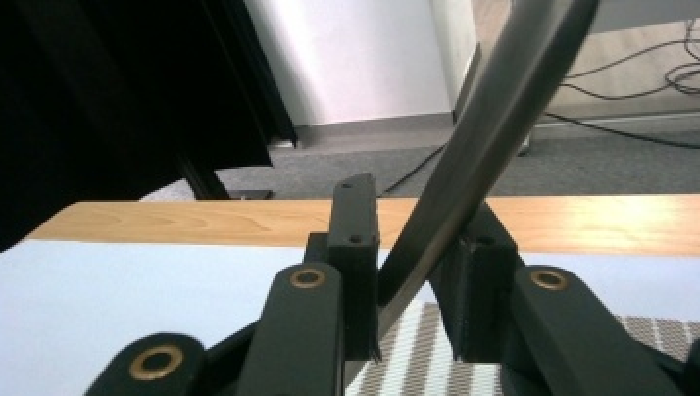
range to the knife at (x=499, y=120):
0.2 feet
farther one between the spot at (x=279, y=155) and the spot at (x=487, y=18):
the spot at (x=487, y=18)
deeper object, the spot at (x=459, y=340) vs the spot at (x=626, y=118):
the spot at (x=626, y=118)
line length the spot at (x=279, y=155) to the spot at (x=520, y=171):
3.7 feet
the spot at (x=212, y=218)/the spot at (x=634, y=173) farther from lens:
the spot at (x=634, y=173)
estimated depth of the spot at (x=520, y=171):
4.6 feet
